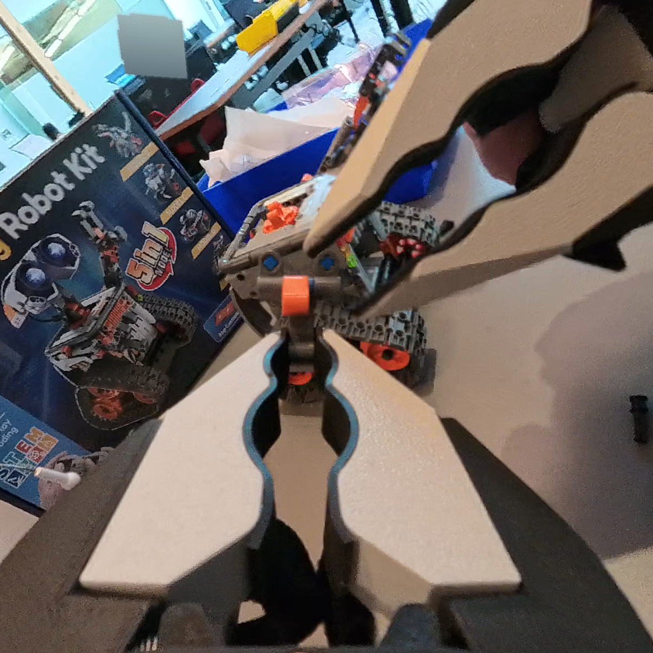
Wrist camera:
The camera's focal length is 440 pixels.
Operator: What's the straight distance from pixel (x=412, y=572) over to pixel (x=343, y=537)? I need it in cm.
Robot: ~1.2 centimetres
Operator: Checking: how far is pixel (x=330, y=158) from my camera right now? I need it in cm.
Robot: ~33.5 centimetres
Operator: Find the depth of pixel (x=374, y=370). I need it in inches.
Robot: ~4.4 inches
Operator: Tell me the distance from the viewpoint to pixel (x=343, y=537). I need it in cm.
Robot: ~6.7 centimetres
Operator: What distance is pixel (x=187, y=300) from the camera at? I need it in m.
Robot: ~0.437 metres
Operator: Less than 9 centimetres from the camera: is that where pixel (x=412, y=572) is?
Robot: Yes
